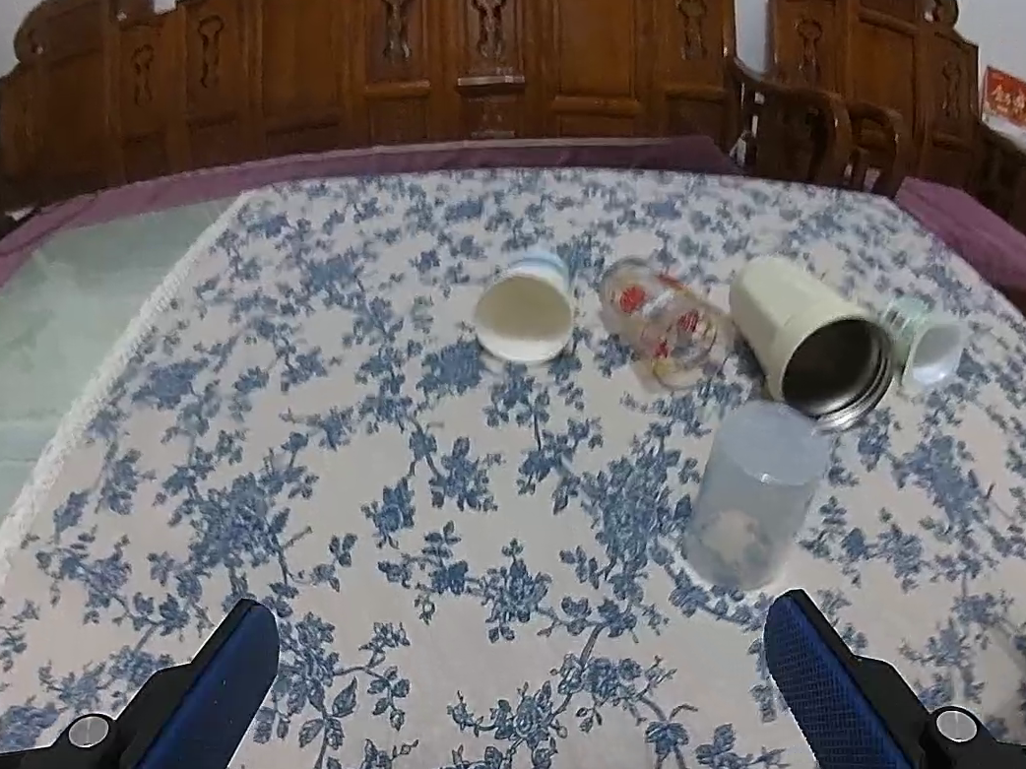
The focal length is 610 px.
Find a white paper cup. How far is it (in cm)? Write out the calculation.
Pixel: (526, 320)
Edges: (495, 279), (567, 343)
Apparent span = sqrt((567 - 495)**2 + (343 - 279)**2) = 96 px
Actual span ~ 6.8 cm
Distance from the camera = focal length * actual span / apparent span = 610 * 6.8 / 96 = 43.2 cm
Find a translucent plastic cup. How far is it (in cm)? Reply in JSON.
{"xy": [757, 500], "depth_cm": 25.3}
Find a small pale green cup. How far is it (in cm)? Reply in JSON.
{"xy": [925, 343], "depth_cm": 40.9}
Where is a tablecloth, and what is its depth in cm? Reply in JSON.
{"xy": [427, 549], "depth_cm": 31.6}
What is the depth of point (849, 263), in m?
0.60
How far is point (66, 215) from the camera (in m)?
1.15
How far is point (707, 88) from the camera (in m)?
1.27
